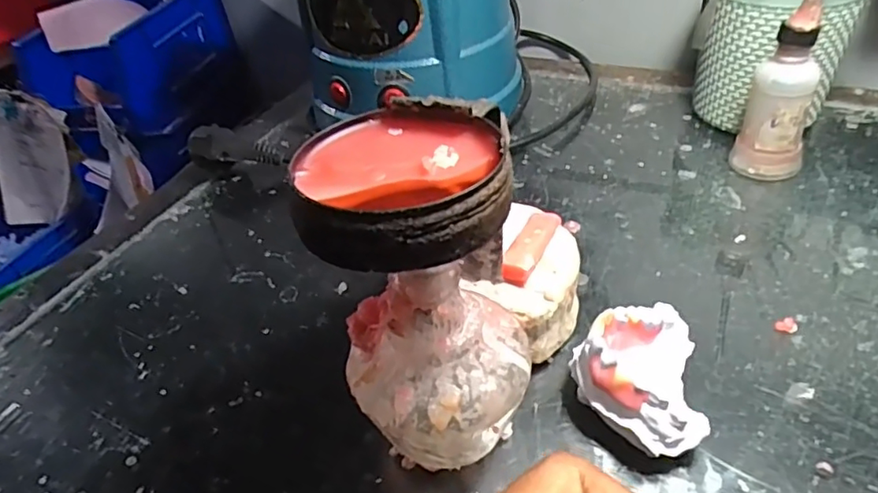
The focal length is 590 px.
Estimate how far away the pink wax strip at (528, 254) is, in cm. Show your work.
Edges: (550, 212), (507, 282)
True size: about 4.2 cm
Size in pixels = sqrt((550 - 507)^2 + (282 - 212)^2) = 82 px
Distance = focal length * true size / size in pixels = 590 * 4.2 / 82 = 30.2 cm
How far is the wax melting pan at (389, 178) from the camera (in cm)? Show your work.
Edges: (290, 181), (512, 181)
True size: about 7.6 cm
Size in pixels = 512 - 290 = 222 px
Distance = focal length * true size / size in pixels = 590 * 7.6 / 222 = 20.2 cm
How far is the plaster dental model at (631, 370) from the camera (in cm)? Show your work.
Edges: (657, 302), (657, 457)
True size: about 6.9 cm
Size in pixels = 457 - 302 = 155 px
Distance = focal length * true size / size in pixels = 590 * 6.9 / 155 = 26.3 cm
